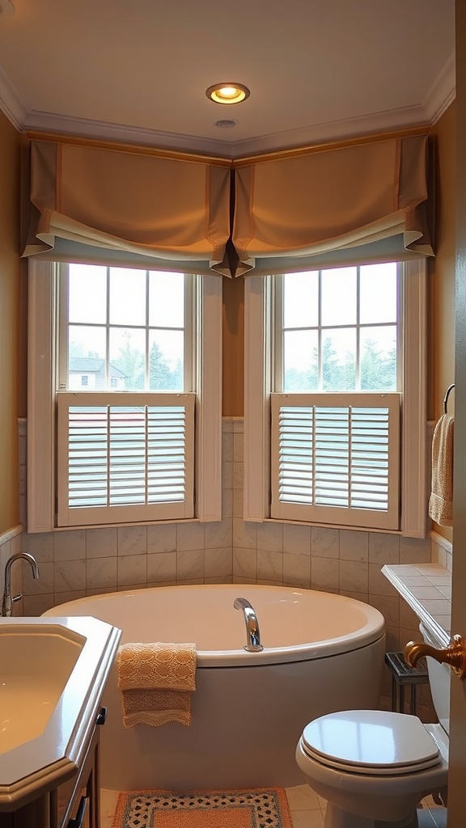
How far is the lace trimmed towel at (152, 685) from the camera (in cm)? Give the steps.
Opposite edges: (156, 643), (156, 726)
Actual size ≈ 31.5 cm
Apparent size = 726 − 643 = 83 px
Focal length ≈ 670 px
Distance = focal length × actual size / apparent size = 670 × 31.5 / 83 = 254.3 cm
